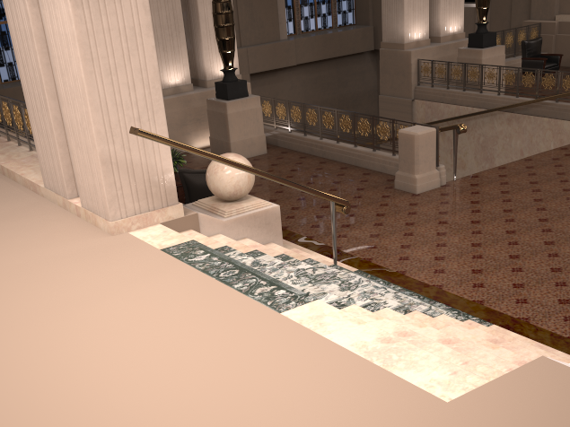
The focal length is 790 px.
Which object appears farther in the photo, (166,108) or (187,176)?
(166,108)

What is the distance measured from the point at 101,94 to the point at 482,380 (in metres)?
4.21

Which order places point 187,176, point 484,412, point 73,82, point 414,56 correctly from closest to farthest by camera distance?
point 484,412 → point 73,82 → point 187,176 → point 414,56

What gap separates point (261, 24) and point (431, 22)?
6433 mm

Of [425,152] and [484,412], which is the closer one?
[484,412]

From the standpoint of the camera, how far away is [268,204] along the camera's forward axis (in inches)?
324

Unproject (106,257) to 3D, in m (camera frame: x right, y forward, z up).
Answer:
(-1.50, 6.69, -0.37)

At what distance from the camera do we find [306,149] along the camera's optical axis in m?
13.7

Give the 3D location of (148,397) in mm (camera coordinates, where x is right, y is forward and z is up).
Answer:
(-777, 4390, -1039)

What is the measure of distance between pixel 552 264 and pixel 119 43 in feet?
15.6

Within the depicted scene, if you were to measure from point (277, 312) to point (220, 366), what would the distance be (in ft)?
2.61

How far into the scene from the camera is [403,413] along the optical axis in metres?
4.03

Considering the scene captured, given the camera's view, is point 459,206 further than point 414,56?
No

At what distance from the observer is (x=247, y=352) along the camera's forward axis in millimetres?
4834

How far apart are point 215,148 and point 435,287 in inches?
268

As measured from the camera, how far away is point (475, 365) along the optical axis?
4728 mm

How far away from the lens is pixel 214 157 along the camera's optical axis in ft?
22.8

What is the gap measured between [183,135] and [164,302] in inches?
355

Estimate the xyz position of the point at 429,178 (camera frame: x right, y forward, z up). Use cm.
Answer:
(197, 1106, 47)

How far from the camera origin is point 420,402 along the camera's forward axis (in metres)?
4.12

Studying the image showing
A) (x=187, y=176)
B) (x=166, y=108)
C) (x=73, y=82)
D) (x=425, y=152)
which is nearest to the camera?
(x=73, y=82)

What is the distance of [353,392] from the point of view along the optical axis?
4271mm

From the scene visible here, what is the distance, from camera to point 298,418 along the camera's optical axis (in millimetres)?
4059
